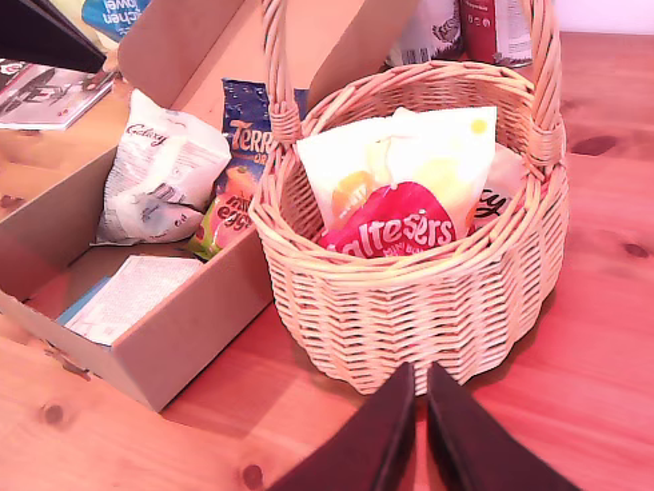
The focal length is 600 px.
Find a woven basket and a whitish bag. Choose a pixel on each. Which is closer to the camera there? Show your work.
Woven basket: at (453, 304), depth ≈ 30.3 cm
Whitish bag: at (171, 156), depth ≈ 48.6 cm
Comparison: 30.3 < 48.6
Answer: woven basket
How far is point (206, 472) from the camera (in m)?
0.354
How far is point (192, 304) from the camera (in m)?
0.373
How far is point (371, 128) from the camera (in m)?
0.337
